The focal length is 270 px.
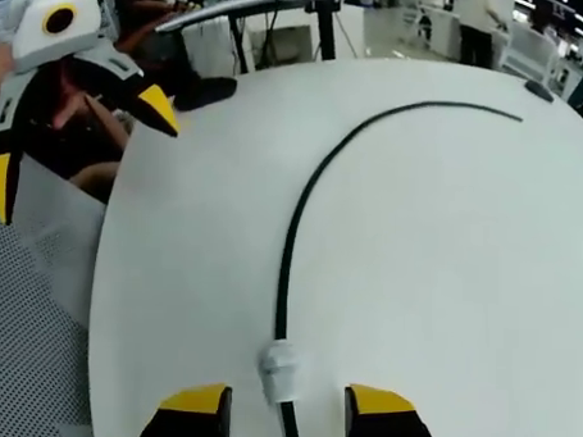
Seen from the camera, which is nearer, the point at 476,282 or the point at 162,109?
the point at 476,282

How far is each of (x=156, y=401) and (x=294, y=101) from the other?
0.349 m

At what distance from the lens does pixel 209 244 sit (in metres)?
0.195

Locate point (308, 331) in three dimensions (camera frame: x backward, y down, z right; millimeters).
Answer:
(-147, 65, 10)

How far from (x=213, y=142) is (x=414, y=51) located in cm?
397.1

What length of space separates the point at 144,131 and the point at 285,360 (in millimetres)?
364

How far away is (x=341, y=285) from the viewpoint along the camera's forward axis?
16.5 cm

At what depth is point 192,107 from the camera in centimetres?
35.4

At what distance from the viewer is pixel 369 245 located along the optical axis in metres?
0.183

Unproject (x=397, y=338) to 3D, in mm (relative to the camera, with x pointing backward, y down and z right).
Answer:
(-139, 68, 63)

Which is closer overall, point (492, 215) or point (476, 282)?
point (476, 282)

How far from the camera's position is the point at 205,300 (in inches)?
6.50

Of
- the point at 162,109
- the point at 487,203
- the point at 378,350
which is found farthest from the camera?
the point at 487,203

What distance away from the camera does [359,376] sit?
12.7cm

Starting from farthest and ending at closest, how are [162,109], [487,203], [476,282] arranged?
[487,203] → [162,109] → [476,282]

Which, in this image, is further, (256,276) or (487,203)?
(487,203)

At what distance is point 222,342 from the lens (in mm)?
146

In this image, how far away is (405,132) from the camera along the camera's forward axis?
27.5 centimetres

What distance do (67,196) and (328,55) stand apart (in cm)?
60.6

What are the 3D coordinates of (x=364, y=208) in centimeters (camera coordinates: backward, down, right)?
(-20.5, -0.9, 5.6)

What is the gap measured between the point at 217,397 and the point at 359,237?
140 mm

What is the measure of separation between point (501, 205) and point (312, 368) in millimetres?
223

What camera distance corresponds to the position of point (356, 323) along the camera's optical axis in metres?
0.148
